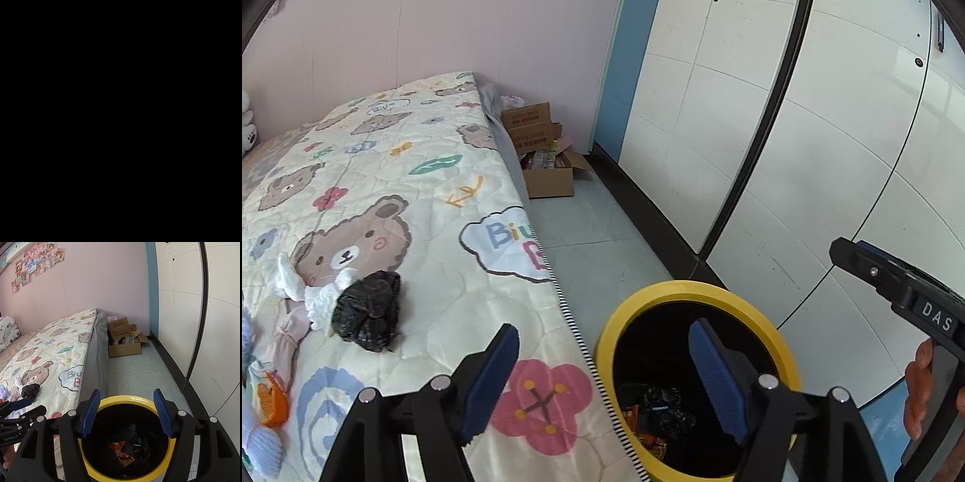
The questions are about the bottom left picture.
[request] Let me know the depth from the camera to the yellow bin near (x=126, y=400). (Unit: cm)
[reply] The yellow bin near (x=126, y=400) sits about 33.3 cm away.
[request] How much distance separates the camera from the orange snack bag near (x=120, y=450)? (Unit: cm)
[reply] About 36.8 cm from the camera.
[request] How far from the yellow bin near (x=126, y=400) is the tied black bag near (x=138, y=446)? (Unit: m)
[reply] Estimated: 0.255 m.
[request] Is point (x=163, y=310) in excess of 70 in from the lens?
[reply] no
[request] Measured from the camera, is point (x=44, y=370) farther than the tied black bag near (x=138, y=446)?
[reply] yes
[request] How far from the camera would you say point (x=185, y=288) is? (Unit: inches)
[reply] That's 22.1 in.
